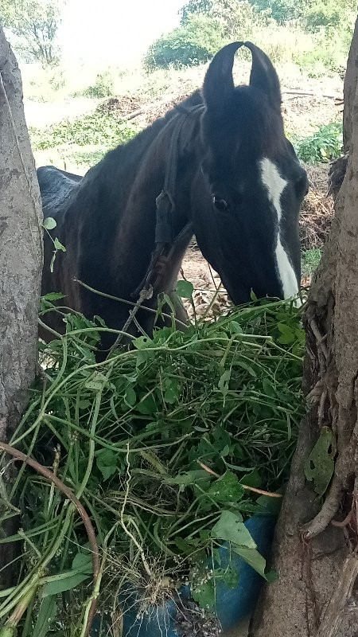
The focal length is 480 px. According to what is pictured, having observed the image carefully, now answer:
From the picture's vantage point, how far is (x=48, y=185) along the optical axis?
12.1 ft

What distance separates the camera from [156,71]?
17344 mm

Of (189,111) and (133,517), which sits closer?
(133,517)

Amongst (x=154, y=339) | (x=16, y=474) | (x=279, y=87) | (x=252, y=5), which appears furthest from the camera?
(x=252, y=5)

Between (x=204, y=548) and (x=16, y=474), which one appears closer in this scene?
(x=204, y=548)

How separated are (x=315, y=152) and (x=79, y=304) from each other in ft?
19.6

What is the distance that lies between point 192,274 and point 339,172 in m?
4.78

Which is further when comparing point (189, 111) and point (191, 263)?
point (191, 263)

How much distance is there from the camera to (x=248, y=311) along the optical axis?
1.01 m

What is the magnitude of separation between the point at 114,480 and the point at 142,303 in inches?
61.7

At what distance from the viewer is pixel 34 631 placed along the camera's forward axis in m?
0.68

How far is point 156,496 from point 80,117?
1376cm

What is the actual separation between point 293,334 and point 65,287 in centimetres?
201

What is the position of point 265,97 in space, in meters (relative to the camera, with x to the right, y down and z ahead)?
(0.36, -0.92, 2.01)

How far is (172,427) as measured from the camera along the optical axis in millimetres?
861

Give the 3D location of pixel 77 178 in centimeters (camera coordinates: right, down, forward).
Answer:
(-85, -117, 405)

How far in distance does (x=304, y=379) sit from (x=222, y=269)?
3.99ft

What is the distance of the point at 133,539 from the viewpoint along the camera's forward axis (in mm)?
693

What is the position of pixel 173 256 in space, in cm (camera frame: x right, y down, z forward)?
(-3, -30, 236)

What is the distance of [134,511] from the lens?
751 millimetres

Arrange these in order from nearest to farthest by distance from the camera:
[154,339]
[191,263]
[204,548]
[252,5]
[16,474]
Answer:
1. [204,548]
2. [16,474]
3. [154,339]
4. [191,263]
5. [252,5]

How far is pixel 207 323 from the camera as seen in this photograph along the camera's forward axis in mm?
1065

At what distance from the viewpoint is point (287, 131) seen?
27.9 feet
